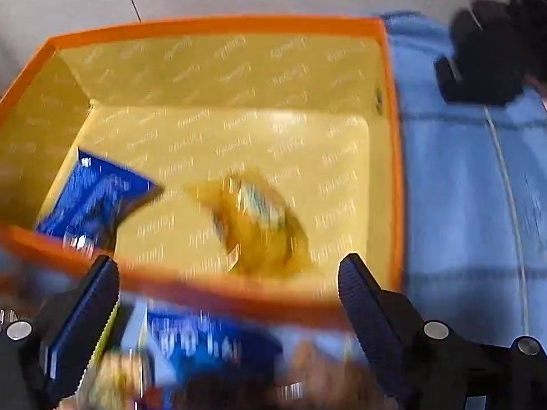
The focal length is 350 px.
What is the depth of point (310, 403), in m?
0.172
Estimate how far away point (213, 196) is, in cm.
30.4
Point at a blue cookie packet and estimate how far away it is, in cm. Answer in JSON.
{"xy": [102, 191], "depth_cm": 30.3}
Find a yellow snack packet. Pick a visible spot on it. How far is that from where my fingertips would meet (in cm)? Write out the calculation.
Where the fingertips would meet: at (233, 262), depth ≈ 12.9 cm
Yellow snack packet: at (264, 240), depth ≈ 25.0 cm
Forward = object depth - fingertip depth = 25.0 - 12.9 = 12.1 cm
Right of the fingertips ≈ 2.4 cm
Down from the fingertips ≈ 1.8 cm
Straight-line distance = √(forward² + right² + down²) = √(12.1² + 2.4² + 1.8²) = 12.5 cm
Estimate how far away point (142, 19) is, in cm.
43.9
